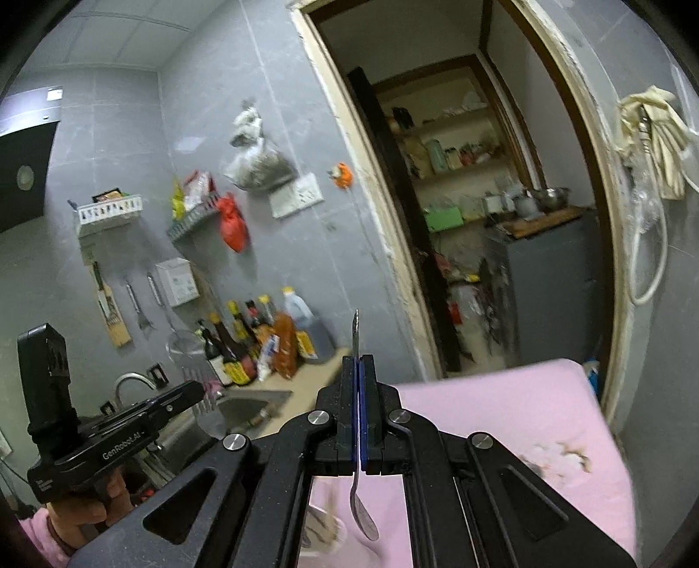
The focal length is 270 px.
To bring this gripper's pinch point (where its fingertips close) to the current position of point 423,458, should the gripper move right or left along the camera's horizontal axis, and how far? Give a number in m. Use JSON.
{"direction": "right", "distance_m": 0.018}

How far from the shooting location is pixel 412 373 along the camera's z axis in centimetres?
84.0

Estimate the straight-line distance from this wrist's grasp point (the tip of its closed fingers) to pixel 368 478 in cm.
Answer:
35.7

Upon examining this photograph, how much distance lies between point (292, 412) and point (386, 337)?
14.50 inches

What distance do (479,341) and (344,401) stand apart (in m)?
1.765

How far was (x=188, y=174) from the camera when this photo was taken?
2.866 ft

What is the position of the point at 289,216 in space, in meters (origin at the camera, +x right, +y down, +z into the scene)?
(-0.188, -0.239, 0.788)

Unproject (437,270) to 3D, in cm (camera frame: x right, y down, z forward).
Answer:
(50.9, -14.4, 151.6)

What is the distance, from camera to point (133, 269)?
0.713 meters

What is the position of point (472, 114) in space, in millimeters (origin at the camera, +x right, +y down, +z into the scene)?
(884, -1316, 1491)

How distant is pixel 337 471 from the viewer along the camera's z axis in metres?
0.069

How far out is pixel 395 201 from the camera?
0.748 meters

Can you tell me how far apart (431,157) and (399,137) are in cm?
27.4

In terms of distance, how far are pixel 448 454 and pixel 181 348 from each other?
1.024m

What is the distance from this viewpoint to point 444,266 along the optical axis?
178.3 cm

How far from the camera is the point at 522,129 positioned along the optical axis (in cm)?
124.0

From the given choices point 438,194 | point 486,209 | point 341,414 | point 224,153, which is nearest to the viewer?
point 341,414

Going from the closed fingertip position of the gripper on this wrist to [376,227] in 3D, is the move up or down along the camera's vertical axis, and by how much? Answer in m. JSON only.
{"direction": "up", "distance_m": 0.220}

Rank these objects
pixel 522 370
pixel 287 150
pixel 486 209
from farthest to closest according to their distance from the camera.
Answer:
pixel 486 209
pixel 287 150
pixel 522 370

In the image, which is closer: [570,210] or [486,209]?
[570,210]

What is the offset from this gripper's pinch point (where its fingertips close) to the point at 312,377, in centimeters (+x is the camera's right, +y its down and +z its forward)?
(-11.6, 20.7, 63.6)

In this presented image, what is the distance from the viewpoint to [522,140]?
1.298m

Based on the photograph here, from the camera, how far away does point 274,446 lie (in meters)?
0.066

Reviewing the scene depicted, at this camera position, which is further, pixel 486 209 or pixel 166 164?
pixel 486 209

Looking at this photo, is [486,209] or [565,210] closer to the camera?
[565,210]

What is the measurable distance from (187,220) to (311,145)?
0.507m

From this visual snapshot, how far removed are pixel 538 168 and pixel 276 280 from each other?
1695 mm
